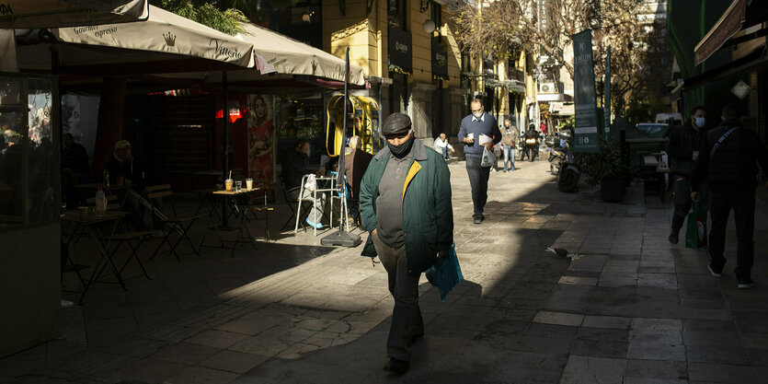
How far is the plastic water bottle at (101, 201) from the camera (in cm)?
707.0
